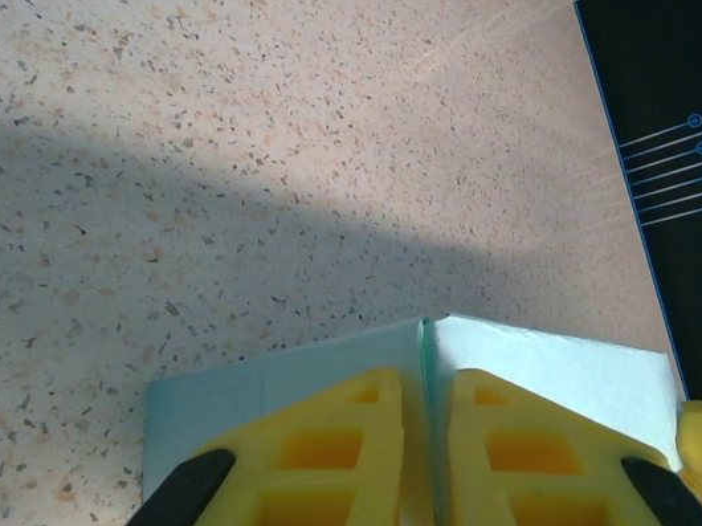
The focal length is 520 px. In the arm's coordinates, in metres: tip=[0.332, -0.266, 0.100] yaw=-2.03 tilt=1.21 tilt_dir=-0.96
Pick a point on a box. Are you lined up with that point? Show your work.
Box: at (551, 376)
Going straight down, the gripper lands at: (227, 419)
Gap right in the image ≈ 0.040 m
Gap up in the image ≈ 0.009 m
Image right, in the arm's axes = (cos(yaw), sin(yaw)) = (cos(-2.03), sin(-2.03)) = (-0.443, -0.896)
Image up, in the arm's axes = (-sin(yaw), cos(yaw)) = (0.896, -0.443)
Move = gap right × image right + gap up × image up = 0.040 × (-0.443, -0.896) + 0.009 × (0.896, -0.443) = (-0.010, -0.040) m
New position = tip + move = (0.332, -0.266) + (-0.010, -0.040) = (0.322, -0.306) m
Distance to move = √((-0.010)² + (-0.040)²) = 0.041 m
Lined up (within 0.02 m)? 0.041 ≥ 0.02, so no
